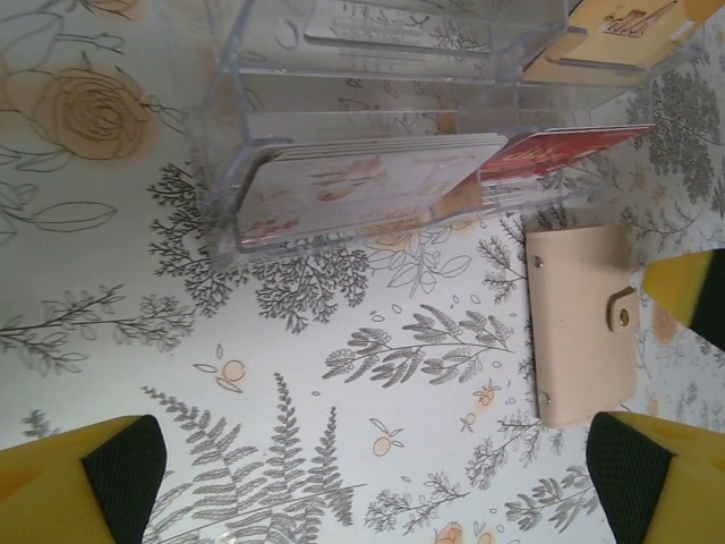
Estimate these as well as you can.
left or right from the gripper to the card holder at (585, 300): right
the card holder at (585, 300) forward offset from fingertips along the gripper's pointing direction (cm): 13.7
